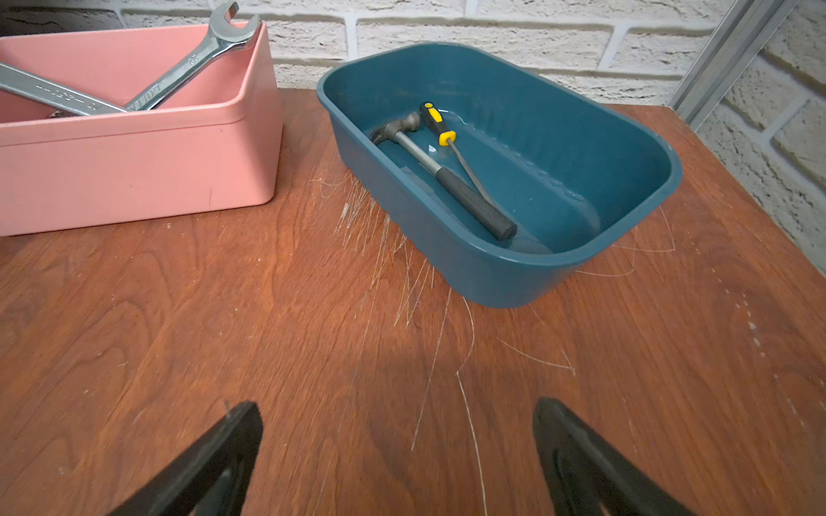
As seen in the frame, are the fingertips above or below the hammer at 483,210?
Below.

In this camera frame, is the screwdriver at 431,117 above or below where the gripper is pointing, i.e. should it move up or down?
Up.

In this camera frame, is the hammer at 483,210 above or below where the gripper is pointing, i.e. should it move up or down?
Up.

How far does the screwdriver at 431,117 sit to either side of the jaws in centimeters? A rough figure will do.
Right 3 centimetres.

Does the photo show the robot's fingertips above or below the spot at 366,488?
Above.

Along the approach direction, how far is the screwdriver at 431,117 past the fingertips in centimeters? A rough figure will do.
26 centimetres.

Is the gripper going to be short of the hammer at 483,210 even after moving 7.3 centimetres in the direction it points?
Yes.

